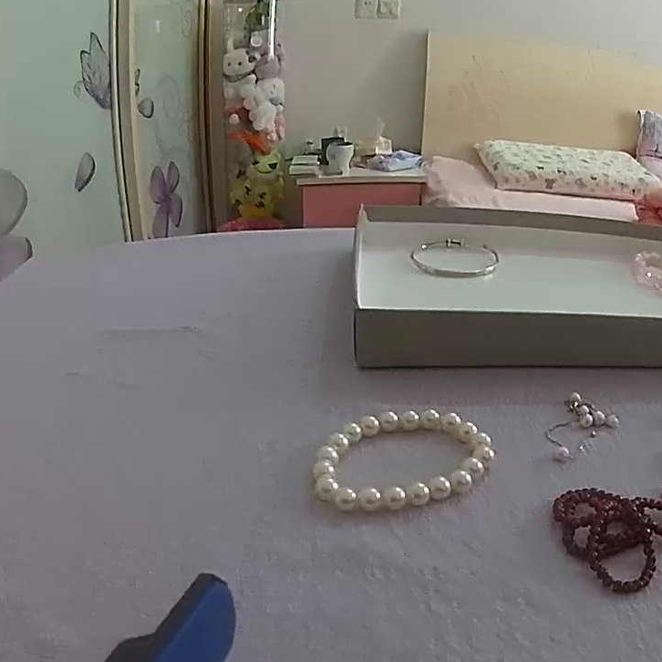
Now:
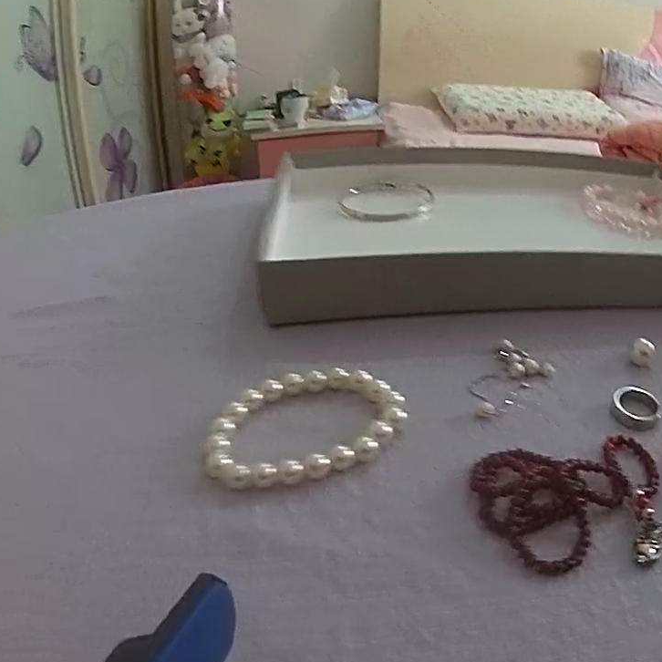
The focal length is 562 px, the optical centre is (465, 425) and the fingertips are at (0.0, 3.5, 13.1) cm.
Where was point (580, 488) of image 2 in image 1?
[646, 522]
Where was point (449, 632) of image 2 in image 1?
[542, 639]
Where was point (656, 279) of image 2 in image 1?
out of view
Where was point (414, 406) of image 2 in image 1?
[499, 447]
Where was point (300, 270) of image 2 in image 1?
[389, 319]
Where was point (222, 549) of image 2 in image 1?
[335, 563]
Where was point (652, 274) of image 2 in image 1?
out of view
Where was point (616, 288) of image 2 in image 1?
out of view
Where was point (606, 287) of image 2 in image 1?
[661, 350]
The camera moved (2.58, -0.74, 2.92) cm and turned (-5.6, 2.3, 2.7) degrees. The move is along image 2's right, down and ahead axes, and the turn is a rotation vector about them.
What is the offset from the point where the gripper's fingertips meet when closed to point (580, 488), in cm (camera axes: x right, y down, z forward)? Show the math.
In image 1: (646, 522)
Lens distortion: too large to triangulate
Depth by eye ≈ 19.0 cm
Right of the camera = (x - centre x) × depth / focal length = (580 - 465) × 19.0 / 562 = 3.9 cm
Down from the camera = (y - centre y) × depth / focal length = (488 - 425) × 19.0 / 562 = 2.1 cm
From the fingertips = (right, down, depth) - fingertips = (3.9, 2.1, 19.0) - (0.0, 3.5, 13.1) = (3.9, -1.4, 5.9) cm
Would the fingertips close on that exact spot? no
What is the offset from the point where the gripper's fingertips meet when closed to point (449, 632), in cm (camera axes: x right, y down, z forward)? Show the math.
In image 1: (542, 639)
Lens distortion: too large to triangulate
Depth by eye ≈ 15.4 cm
Right of the camera ≈ -0.5 cm
Down from the camera ≈ 6.0 cm
From the fingertips = (right, down, depth) - fingertips = (-0.5, 6.0, 15.4) - (0.0, 3.5, 13.1) = (-0.5, 2.5, 2.3) cm
Would the fingertips close on that exact spot? no
